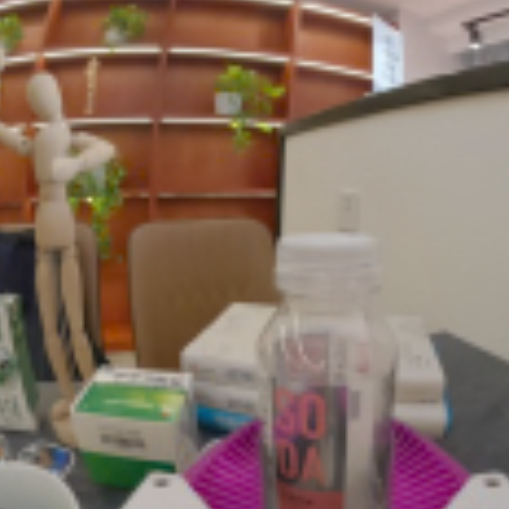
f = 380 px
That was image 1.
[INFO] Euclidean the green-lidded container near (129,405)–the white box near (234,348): 12.2 cm
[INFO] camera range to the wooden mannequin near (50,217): 29.0 cm
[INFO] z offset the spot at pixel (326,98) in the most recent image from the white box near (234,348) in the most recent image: 211.9 cm
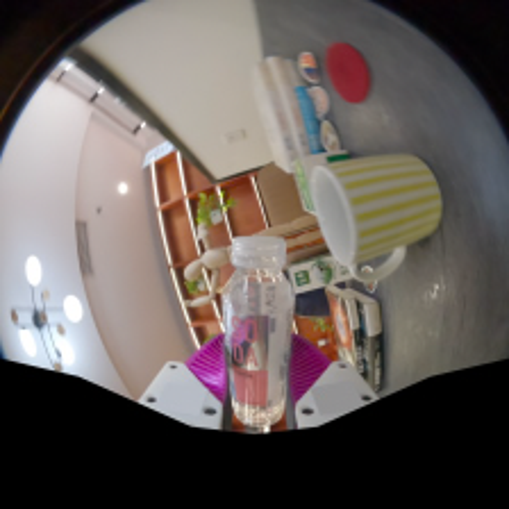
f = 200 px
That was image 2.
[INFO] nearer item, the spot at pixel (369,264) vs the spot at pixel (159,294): the spot at pixel (369,264)
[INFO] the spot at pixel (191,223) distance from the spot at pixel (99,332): 168.3 cm
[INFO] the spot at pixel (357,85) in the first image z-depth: 251.4 cm
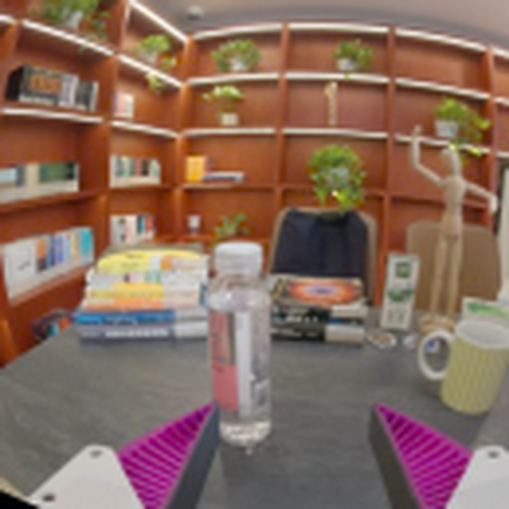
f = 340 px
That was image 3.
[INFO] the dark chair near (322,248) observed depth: 120.7 cm
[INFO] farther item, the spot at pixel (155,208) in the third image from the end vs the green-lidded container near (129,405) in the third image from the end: the spot at pixel (155,208) in the third image from the end
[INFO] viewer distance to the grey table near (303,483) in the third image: 25.1 cm
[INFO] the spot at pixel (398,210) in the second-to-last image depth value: 10.2 cm
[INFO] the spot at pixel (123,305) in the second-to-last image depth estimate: 159.8 cm
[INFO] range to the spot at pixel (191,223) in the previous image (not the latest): 237.0 cm
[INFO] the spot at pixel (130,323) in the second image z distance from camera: 160.5 cm
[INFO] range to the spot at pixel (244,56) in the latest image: 232.8 cm
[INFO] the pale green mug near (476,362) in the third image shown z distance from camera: 30.6 cm
